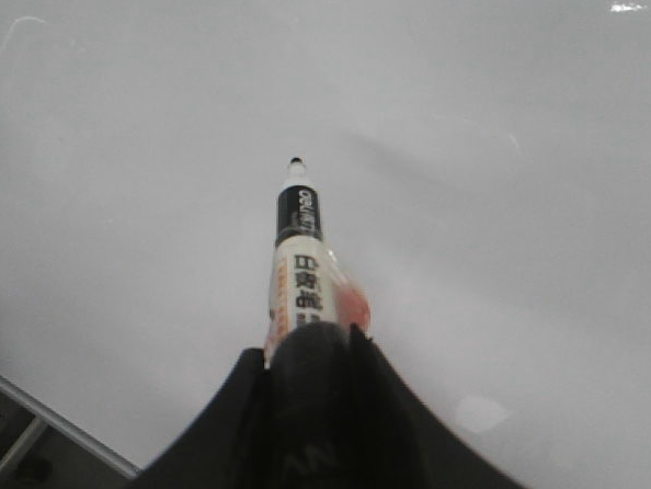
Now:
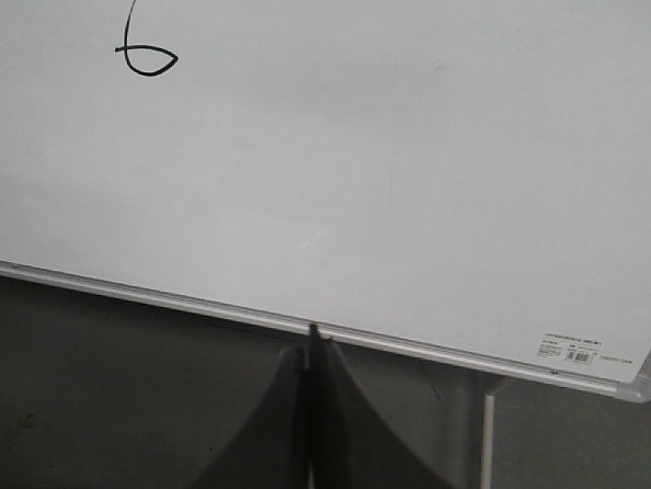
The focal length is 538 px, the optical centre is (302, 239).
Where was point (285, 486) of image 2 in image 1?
on the gripper
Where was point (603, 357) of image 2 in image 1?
out of view
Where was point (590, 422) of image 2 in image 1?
out of view
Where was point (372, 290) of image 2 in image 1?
out of view
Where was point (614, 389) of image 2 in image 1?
out of view
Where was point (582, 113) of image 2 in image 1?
out of view
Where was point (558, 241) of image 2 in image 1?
out of view
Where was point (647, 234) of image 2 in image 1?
out of view
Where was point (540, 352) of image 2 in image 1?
out of view
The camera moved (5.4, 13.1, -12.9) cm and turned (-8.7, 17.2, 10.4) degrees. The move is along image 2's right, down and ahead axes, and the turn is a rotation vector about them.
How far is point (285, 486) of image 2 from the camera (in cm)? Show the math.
Match in image 1: it moves with the camera, so can't triangulate
Depth by eye ≈ 6.7 cm
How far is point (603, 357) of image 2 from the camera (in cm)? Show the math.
Match in image 1: out of view, so can't triangulate
Depth by eye ≈ 46.1 cm
